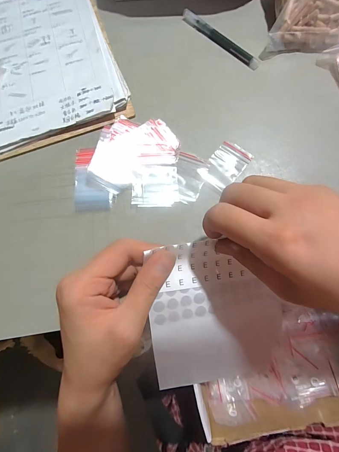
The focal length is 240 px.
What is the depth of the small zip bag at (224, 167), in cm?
27.7
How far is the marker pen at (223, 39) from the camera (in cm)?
33.7
